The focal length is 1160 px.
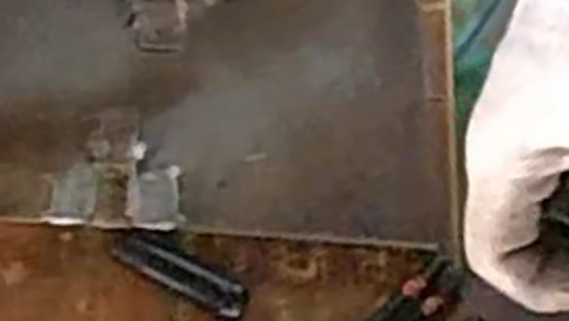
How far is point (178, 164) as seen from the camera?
604 millimetres

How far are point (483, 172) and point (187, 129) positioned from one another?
0.201 metres

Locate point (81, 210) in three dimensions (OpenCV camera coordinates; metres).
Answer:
(-0.103, 0.025, 0.587)

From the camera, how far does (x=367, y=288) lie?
1.985 ft

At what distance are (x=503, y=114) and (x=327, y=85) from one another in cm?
20.0

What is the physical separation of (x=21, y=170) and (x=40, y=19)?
87 millimetres

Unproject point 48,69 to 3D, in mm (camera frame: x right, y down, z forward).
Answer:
(-126, -49, 615)

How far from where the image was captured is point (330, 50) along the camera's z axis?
0.648m

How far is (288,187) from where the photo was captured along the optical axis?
2.002 feet

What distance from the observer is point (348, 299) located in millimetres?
603

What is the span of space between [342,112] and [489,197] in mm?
188

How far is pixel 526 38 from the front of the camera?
458 mm

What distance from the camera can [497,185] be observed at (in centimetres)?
45.6

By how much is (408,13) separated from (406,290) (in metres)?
0.165

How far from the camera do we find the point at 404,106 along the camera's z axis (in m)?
0.644

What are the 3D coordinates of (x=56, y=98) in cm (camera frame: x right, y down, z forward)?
(-12.1, -3.3, 61.0)

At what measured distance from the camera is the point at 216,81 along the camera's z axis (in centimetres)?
62.8

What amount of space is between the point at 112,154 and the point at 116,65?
0.174 feet
